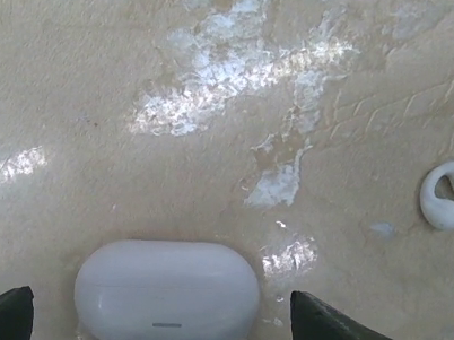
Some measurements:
the white charging case at (146, 295) horizontal offset from tool tip - left 0.5 cm
